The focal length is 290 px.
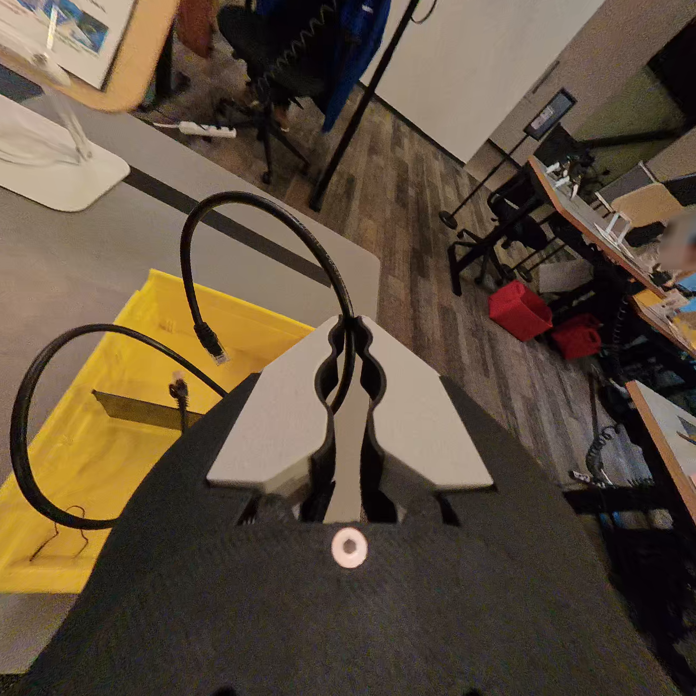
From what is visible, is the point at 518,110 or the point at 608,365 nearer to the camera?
the point at 608,365

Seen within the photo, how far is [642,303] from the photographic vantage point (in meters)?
2.289

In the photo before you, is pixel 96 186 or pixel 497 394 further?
pixel 497 394

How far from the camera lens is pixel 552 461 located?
6.313 ft

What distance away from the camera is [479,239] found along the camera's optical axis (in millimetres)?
2714

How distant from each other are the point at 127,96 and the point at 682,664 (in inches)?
107.16

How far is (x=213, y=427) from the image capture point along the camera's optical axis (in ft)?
0.249

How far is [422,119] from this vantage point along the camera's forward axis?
12.501 ft

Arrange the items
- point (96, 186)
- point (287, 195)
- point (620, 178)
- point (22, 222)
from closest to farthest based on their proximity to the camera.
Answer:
1. point (22, 222)
2. point (96, 186)
3. point (287, 195)
4. point (620, 178)

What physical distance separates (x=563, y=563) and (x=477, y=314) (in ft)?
8.377

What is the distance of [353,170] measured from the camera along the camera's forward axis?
2506 mm

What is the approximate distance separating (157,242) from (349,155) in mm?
2646

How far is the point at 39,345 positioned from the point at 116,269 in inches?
5.52

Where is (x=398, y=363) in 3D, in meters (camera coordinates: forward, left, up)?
(0.100, -0.017, -0.005)

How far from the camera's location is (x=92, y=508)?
0.290 m

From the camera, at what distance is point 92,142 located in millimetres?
499

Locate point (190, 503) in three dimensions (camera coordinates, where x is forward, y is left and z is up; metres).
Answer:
(0.060, 0.032, -0.032)
